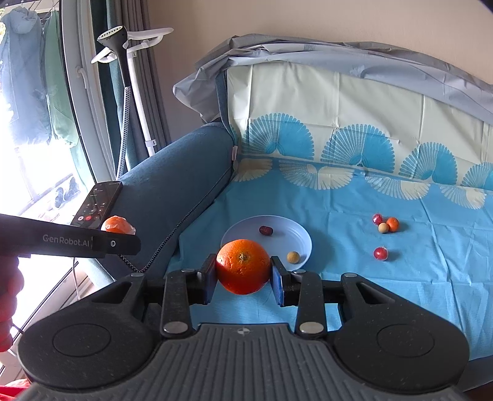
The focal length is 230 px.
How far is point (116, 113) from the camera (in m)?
0.89
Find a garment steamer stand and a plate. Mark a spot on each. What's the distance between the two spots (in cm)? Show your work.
Garment steamer stand: pixel (137, 93), depth ≈ 80.0 cm
Plate: pixel (296, 234), depth ≈ 53.5 cm
Difference in the image plane ≈ 78.0 cm
Depth difference = 80.0 - 53.5 = 26.5 cm
Straight-line distance = sqrt(difference in the image plane^2 + depth difference^2) = sqrt(78.0^2 + 26.5^2) = 82.4 cm
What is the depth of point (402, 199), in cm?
61.3
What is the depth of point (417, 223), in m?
0.52
